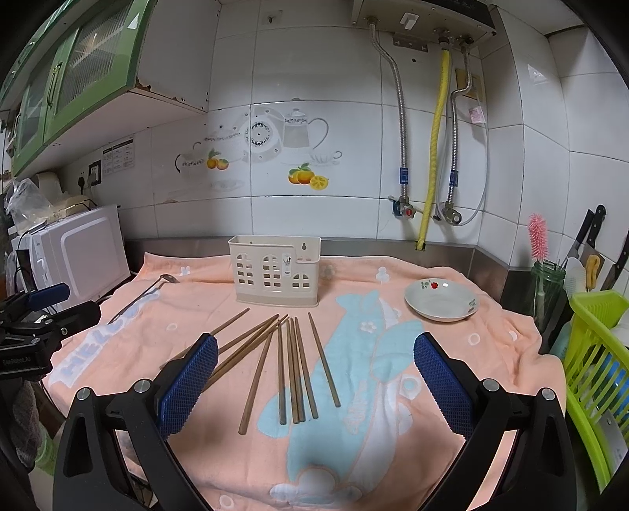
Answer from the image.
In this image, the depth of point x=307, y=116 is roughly 20.2 inches.
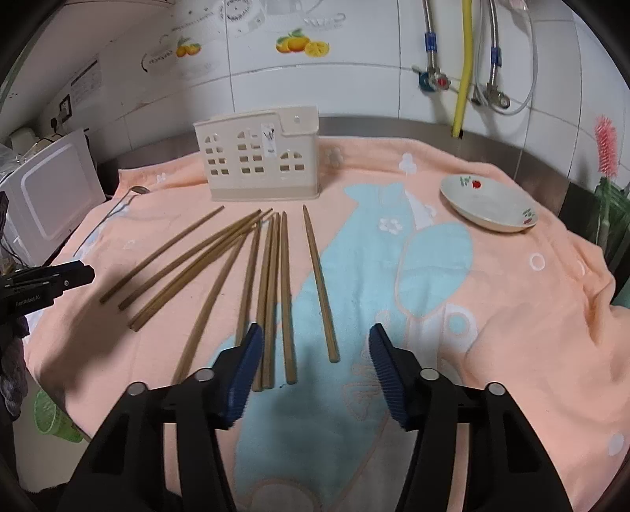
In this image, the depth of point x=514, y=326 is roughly 6.6 inches.
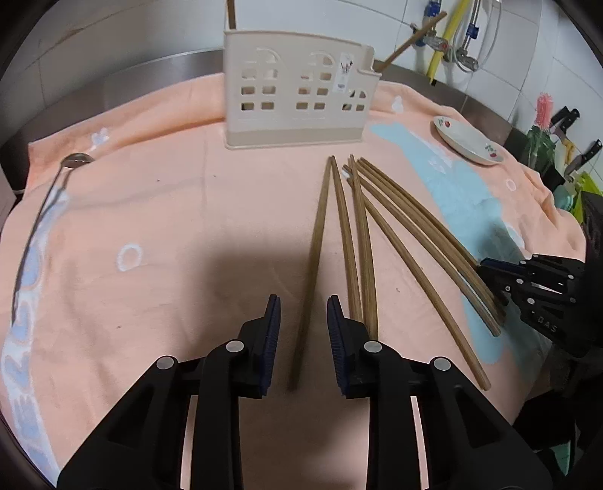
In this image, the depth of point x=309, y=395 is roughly 4.4 inches.
